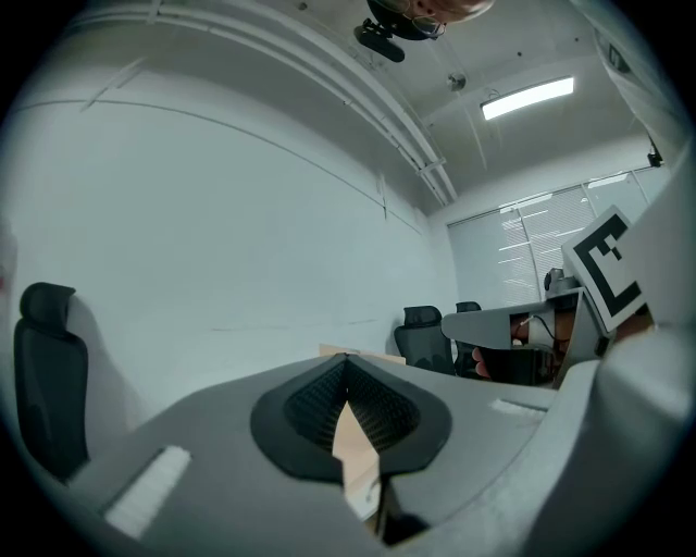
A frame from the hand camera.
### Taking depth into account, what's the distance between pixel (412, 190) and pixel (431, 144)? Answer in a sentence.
A straight line from pixel (412, 190) to pixel (431, 144) would be 0.77 m long.

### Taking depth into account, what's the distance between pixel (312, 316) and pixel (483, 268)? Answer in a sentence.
A straight line from pixel (312, 316) to pixel (483, 268) would be 2.43 m long.

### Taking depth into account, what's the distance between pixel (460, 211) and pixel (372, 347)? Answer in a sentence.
A straight line from pixel (460, 211) to pixel (372, 347) would be 2.49 m long.

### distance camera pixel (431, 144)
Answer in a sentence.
In camera coordinates, pixel (431, 144) has a depth of 1.79 m.

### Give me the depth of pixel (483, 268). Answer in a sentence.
The distance from the camera to pixel (483, 268) is 1.95 m.

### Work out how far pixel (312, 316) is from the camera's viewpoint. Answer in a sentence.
From the viewpoint of this photo, pixel (312, 316) is 0.85 m away.

